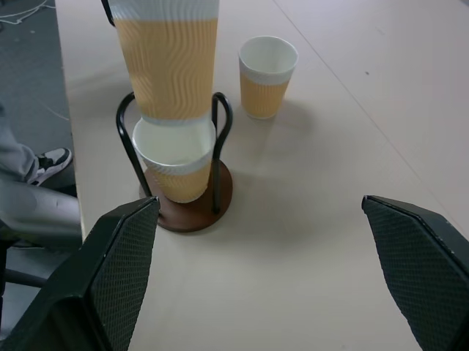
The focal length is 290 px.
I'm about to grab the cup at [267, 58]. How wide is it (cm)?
6.1
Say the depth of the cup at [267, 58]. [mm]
369
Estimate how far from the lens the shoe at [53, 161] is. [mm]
1139
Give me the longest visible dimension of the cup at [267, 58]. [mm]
100
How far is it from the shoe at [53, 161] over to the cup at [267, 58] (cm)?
108.3
